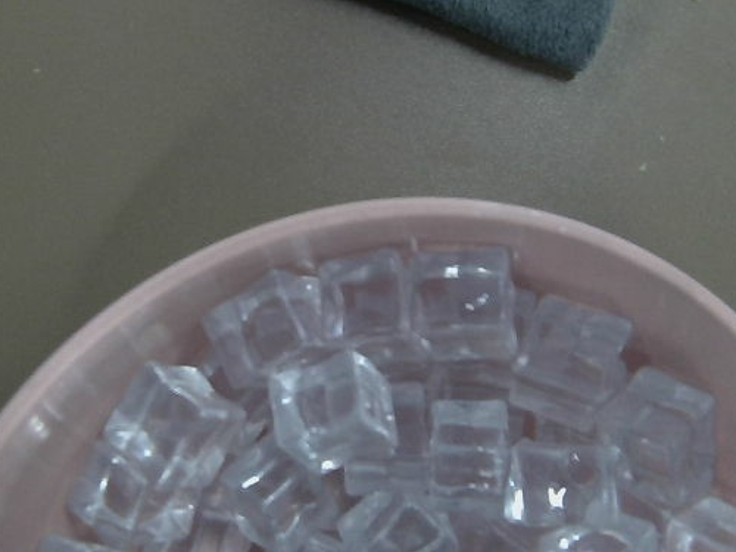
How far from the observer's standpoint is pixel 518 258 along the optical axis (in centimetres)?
15.7

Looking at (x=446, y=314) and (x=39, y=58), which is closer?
(x=446, y=314)

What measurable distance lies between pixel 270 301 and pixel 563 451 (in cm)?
8.3

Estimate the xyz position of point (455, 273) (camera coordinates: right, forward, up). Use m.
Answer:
(0.020, 0.159, 0.001)

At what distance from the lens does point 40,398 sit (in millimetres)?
119

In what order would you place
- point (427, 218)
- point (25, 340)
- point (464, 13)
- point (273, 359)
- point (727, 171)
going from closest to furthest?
point (427, 218), point (273, 359), point (25, 340), point (464, 13), point (727, 171)

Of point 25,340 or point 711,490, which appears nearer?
point 711,490

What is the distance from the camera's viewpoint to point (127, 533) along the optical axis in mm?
163

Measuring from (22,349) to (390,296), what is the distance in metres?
0.13

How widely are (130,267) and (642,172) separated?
18.5cm

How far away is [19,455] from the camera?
0.13 metres

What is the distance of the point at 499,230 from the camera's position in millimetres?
144

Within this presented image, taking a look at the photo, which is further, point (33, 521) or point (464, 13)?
point (464, 13)

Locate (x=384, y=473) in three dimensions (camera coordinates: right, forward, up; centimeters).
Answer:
(0.4, 17.6, -5.1)

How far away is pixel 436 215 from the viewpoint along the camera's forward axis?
0.14m

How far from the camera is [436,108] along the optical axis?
9.47 inches

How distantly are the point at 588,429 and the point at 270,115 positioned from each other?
140 mm

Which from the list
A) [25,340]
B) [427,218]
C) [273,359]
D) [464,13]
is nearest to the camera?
[427,218]

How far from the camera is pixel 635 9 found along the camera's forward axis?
25.7cm

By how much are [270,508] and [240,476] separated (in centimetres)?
1.2

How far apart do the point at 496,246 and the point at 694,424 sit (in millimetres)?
69

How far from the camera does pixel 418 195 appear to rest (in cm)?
23.8

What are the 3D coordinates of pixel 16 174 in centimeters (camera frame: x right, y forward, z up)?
(-11.2, 21.3, 3.2)
